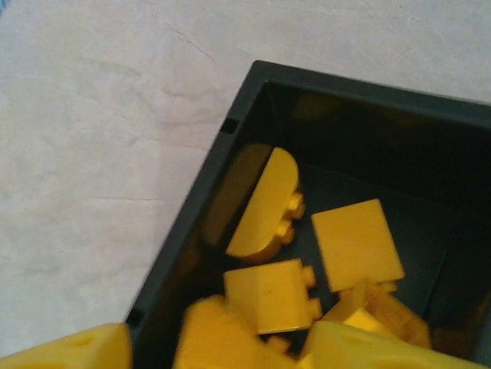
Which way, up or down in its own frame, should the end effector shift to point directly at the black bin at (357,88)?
Move the gripper up.
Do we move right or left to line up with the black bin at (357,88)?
Confirmed: right.
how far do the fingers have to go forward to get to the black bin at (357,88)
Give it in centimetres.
7.6 centimetres.
